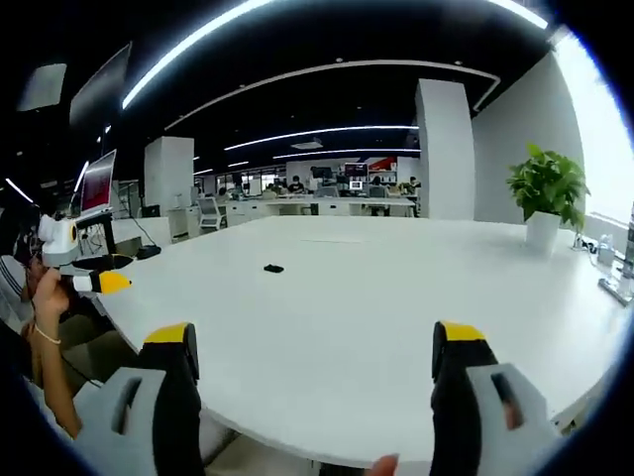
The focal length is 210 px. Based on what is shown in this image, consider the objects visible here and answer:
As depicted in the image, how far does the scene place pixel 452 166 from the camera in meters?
2.127

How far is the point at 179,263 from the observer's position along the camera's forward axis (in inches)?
19.12

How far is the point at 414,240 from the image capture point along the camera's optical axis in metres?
0.677

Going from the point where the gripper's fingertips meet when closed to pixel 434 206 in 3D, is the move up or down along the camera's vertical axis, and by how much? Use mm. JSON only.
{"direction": "up", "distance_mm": 451}

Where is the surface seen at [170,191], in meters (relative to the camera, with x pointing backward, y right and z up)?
(-3.801, -3.232, 1.028)

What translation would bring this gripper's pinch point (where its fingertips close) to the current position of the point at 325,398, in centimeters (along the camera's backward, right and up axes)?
(-1.7, -0.3, -8.4)

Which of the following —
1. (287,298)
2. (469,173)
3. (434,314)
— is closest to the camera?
(434,314)

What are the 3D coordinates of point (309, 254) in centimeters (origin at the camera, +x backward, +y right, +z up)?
(-55.8, -1.7, -4.3)

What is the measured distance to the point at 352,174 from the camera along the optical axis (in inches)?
194.04

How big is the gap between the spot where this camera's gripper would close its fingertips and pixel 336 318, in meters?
0.153

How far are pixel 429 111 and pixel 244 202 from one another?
3002mm

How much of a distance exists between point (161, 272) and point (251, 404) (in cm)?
44.2

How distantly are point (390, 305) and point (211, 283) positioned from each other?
0.332 metres

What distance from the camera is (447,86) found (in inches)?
71.97

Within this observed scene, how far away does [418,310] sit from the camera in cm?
27.0

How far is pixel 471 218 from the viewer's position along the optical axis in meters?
2.184

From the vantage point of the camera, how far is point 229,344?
0.211 m

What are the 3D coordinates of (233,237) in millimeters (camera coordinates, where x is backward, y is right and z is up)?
(-792, -328, 2)

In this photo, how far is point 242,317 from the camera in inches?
10.59

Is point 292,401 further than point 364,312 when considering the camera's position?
No

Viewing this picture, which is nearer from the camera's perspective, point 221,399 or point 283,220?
point 221,399

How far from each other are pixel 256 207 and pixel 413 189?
3.363 meters

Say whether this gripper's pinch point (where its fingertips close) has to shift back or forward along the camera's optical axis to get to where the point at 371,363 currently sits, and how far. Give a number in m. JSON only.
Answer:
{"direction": "forward", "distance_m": 0.056}

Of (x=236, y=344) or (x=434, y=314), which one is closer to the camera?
(x=236, y=344)

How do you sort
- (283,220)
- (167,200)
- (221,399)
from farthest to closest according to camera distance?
(167,200)
(283,220)
(221,399)

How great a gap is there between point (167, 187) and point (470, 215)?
5554 mm

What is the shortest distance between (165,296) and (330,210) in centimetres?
258.2
